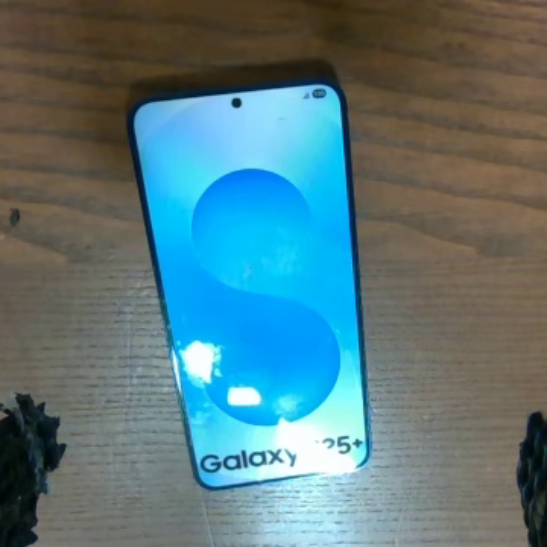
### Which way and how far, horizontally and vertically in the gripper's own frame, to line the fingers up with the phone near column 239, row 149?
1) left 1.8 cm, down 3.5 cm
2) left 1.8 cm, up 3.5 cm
2

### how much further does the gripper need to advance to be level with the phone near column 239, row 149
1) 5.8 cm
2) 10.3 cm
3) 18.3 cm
2

